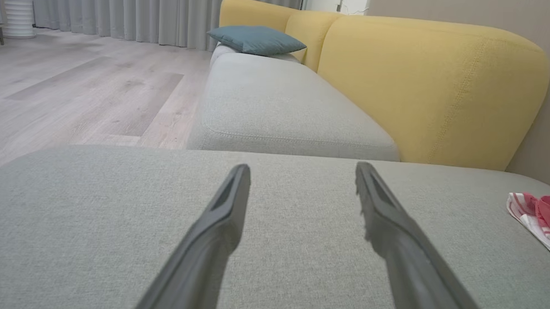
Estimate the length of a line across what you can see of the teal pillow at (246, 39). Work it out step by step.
Physical size ≈ 61.5 cm
Endpoints: (210, 36), (304, 44)
Apparent size = √((304 - 210)² + (44 - 36)²) = 94 px
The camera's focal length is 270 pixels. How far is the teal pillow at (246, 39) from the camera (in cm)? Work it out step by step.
Depth = focal length · physical size / apparent size = 270 · 61.5 / 94 = 176.6 cm
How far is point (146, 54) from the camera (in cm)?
266.9
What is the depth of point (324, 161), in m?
0.50
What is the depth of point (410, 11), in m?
1.34
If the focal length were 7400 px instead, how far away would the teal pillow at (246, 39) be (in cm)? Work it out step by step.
Depth = focal length · physical size / apparent size = 7400 · 61.5 / 94 = 4841.5 cm
